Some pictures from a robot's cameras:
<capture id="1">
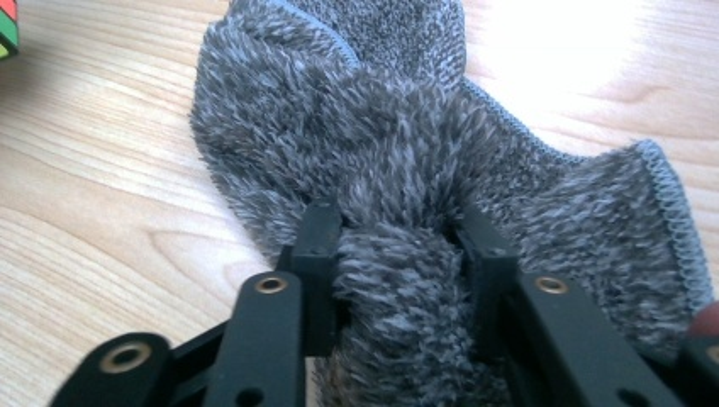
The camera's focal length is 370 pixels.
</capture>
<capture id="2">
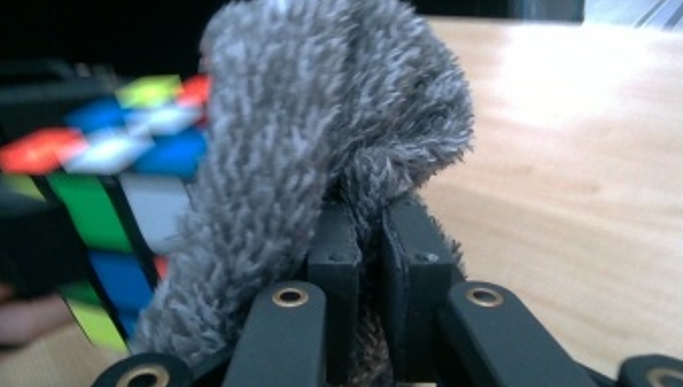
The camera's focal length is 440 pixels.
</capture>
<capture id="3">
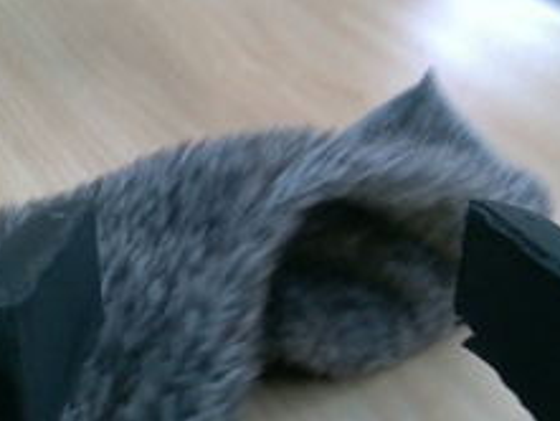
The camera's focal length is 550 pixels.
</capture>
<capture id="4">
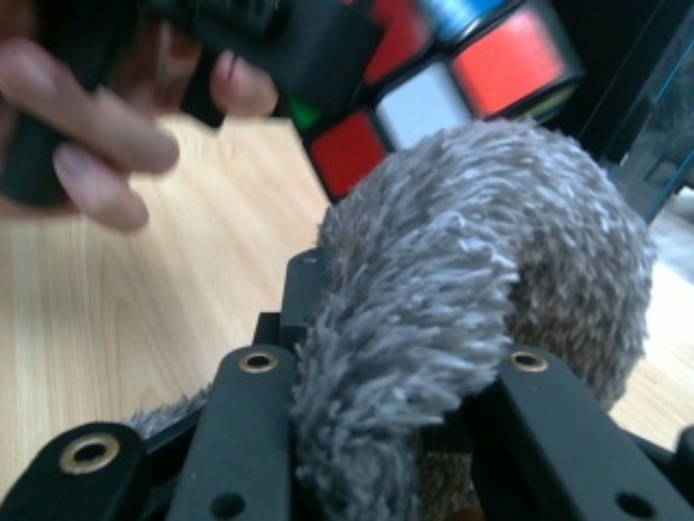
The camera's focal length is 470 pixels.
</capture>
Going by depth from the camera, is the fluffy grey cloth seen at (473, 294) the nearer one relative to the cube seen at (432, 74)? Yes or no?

Yes

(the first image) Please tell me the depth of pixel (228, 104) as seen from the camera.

12 cm

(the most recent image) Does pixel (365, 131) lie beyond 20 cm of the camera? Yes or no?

No

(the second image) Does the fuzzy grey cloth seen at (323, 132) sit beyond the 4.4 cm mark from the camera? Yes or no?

Yes

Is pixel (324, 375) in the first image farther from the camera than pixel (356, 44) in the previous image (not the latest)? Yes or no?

No

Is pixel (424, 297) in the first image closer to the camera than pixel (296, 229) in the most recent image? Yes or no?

Yes

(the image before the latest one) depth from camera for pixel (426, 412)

18 cm

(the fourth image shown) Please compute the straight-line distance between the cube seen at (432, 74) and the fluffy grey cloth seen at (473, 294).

5 cm

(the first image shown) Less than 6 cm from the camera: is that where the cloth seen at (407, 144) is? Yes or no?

No

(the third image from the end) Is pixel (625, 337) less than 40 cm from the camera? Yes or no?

Yes

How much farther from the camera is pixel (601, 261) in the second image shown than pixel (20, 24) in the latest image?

9 cm

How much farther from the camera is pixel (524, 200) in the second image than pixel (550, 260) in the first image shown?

19 cm

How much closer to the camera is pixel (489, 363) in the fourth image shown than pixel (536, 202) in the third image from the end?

21 cm

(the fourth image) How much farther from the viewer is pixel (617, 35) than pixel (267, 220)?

79 cm

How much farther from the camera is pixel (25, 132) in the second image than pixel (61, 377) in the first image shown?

5 cm

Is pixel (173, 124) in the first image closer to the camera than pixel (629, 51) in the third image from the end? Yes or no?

Yes

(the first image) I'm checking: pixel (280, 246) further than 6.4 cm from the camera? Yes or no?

Yes

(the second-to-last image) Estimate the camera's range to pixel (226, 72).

28 cm

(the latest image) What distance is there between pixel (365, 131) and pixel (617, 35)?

130 cm

